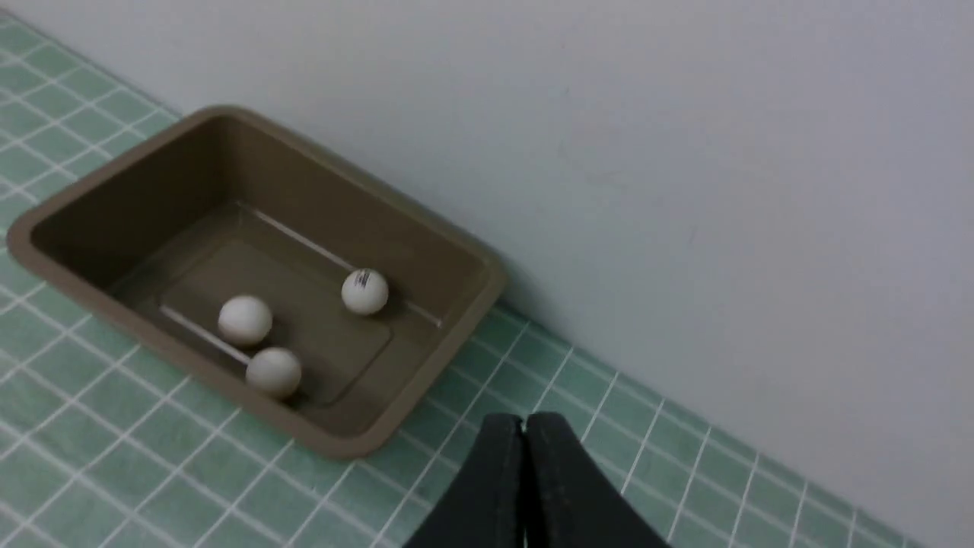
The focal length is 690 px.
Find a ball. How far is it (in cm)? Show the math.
Location: (363, 288)
Edges: (342, 291), (388, 291)
Apparent span = 388 - 342 = 46 px
True span ≈ 3.6 cm
Depth = focal length * true span / apparent span = 690 * 3.6 / 46 = 54.0 cm
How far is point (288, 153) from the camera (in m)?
0.548
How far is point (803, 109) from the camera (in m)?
0.372
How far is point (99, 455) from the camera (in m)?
0.450
